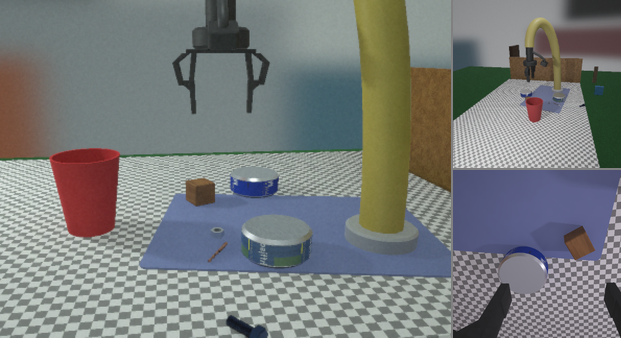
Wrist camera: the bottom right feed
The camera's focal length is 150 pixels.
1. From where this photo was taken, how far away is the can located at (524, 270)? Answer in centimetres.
25.3 cm
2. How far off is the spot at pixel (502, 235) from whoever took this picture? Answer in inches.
10.6 in
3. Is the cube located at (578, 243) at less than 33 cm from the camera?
yes
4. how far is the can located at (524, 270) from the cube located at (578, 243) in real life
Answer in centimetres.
10.0 cm
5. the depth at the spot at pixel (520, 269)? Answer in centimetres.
25.3 cm
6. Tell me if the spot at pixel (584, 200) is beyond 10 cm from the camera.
yes
